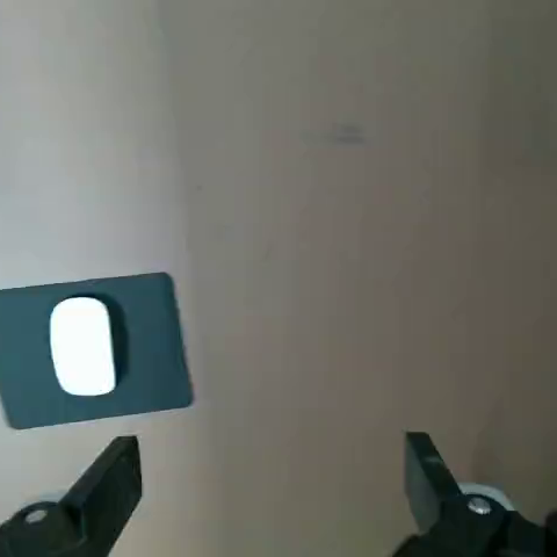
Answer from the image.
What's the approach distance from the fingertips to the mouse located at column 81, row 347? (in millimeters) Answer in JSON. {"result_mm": 316}
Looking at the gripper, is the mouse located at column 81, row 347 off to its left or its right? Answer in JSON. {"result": "left"}
